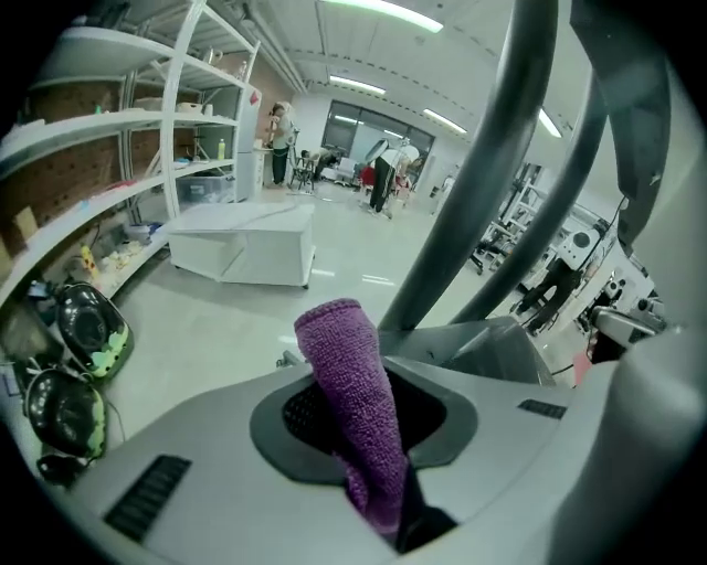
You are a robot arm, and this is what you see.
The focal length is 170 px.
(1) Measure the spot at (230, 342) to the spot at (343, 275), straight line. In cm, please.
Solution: Taking depth into account, the spot at (230, 342) and the spot at (343, 275) are 94 centimeters apart.
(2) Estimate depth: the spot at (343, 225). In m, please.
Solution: The spot at (343, 225) is at a depth of 2.28 meters.
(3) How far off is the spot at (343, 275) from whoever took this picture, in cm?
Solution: The spot at (343, 275) appears at a camera distance of 139 centimeters.
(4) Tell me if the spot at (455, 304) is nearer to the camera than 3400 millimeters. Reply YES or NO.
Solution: YES
